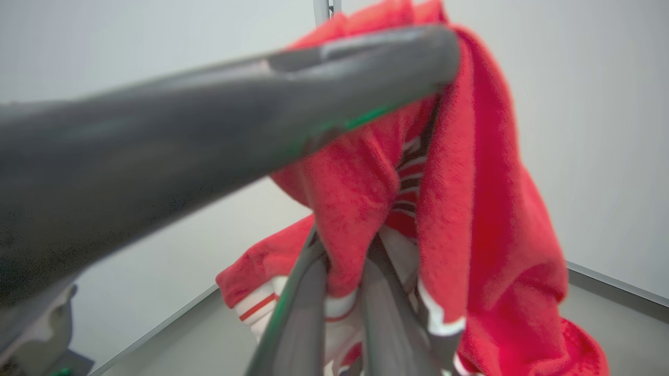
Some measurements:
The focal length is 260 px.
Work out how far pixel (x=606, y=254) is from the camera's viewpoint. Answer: 49.1 centimeters
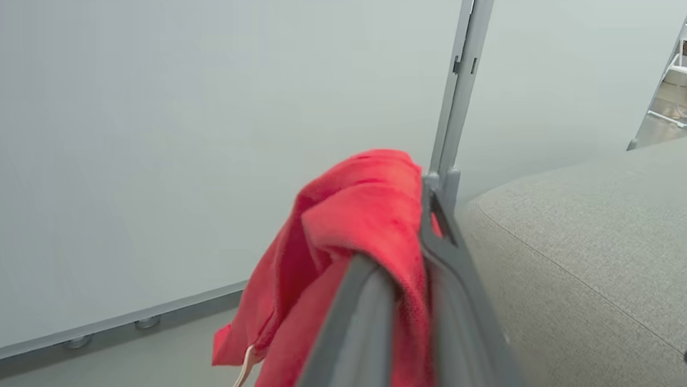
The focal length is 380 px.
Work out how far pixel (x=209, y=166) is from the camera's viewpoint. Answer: 59.4 centimeters
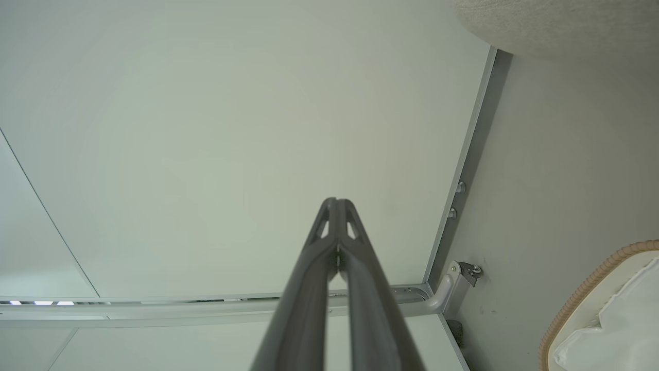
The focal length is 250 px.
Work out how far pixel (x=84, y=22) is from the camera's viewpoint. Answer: 47.0 centimeters
